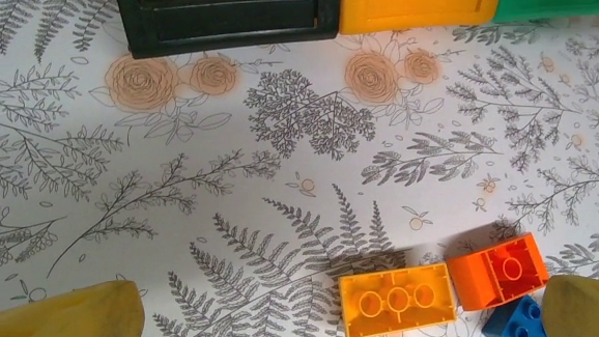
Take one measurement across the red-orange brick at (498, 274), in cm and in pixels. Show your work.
Actual span ≈ 3.2 cm
Edges: (490, 248), (508, 302)
Span in pixels = √((508 − 490)² + (302 − 248)²) = 57 px
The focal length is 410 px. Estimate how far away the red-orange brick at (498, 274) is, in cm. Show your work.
Distance = focal length × actual span / span in pixels = 410 × 3.2 / 57 = 23.0 cm
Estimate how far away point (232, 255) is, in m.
0.222
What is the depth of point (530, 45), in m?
0.336
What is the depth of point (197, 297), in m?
0.211
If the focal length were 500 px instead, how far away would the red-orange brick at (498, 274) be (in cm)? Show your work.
Distance = focal length × actual span / span in pixels = 500 × 3.2 / 57 = 28.1 cm
